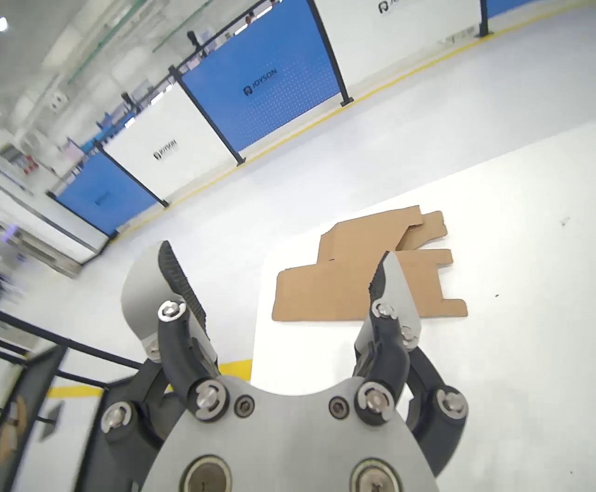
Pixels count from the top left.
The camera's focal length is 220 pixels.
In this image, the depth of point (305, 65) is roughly 2.05 m.
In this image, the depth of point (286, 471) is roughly 0.05 m.
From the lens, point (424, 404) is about 0.07 m away.
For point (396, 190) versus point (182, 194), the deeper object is point (182, 194).
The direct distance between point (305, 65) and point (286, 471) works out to 2.72 m.
